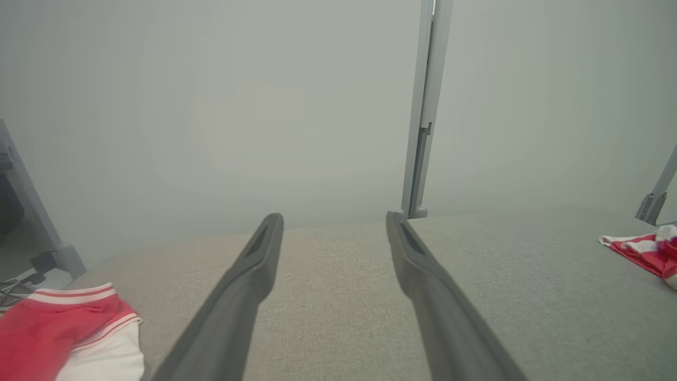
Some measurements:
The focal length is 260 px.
Of the point at column 358, row 358 and the point at column 503, row 110, the one sitting further away is the point at column 503, row 110.
Of the pair the point at column 331, row 292 and the point at column 345, row 32, the one farther out is the point at column 345, row 32.
Measured from the camera, the point at column 52, row 266 is eighty-two centimetres away.
The z-distance from the camera to the point at column 508, row 31 is sixty-four centimetres.
The range from the camera to the point at column 221, row 87 is fifty-nine centimetres.
The vector from the point at column 221, row 87 to the point at column 503, row 110 has a length of seventy-five centimetres.
